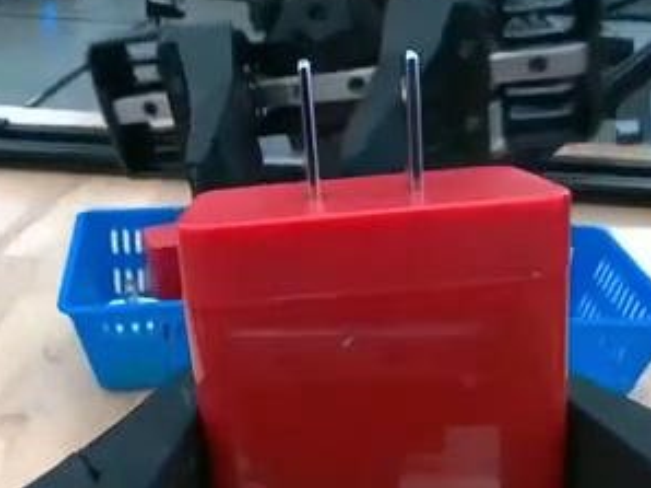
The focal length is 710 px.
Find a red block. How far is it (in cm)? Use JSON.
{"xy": [376, 296], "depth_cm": 8.1}
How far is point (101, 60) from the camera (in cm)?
26.4
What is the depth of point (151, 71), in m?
0.266
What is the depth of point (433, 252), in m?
0.080
